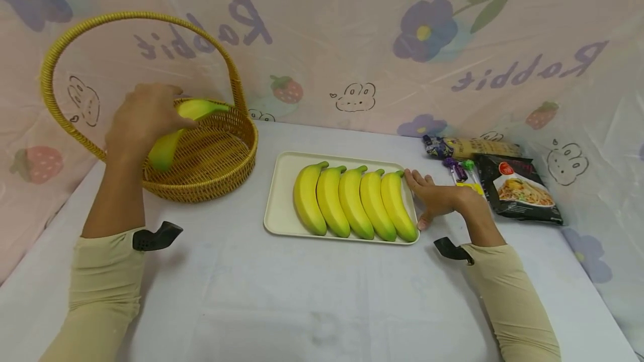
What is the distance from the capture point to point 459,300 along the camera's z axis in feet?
1.331

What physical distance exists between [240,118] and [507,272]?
56.4 centimetres

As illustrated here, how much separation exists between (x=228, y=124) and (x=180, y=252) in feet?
1.065

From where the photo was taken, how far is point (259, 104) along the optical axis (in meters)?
0.559

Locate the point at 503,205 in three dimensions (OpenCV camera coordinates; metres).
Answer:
(0.388, 0.059, 0.498)

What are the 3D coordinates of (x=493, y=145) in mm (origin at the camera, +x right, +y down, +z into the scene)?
(443, -98, 603)

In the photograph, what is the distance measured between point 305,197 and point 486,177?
0.442 meters

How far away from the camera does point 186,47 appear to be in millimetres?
421

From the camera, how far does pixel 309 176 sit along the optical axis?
1.547 feet

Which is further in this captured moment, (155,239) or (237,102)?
(237,102)

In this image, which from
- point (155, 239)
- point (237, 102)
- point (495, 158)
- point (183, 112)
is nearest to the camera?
point (155, 239)

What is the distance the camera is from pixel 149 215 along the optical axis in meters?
0.431

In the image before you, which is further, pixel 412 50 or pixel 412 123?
pixel 412 123

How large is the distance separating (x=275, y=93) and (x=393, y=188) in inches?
13.57

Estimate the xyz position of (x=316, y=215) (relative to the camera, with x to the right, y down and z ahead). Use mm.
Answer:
(-7, 72, 430)

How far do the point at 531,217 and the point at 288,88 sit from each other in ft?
1.989

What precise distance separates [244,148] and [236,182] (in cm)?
11.8

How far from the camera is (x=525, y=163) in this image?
574 millimetres

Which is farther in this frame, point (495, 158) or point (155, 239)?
point (495, 158)

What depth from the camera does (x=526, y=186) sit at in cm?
51.1

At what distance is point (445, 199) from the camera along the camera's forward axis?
1.298ft

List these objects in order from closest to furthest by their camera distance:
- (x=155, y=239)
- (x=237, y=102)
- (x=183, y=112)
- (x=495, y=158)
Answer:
(x=155, y=239)
(x=183, y=112)
(x=237, y=102)
(x=495, y=158)

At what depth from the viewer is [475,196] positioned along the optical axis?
0.379 m
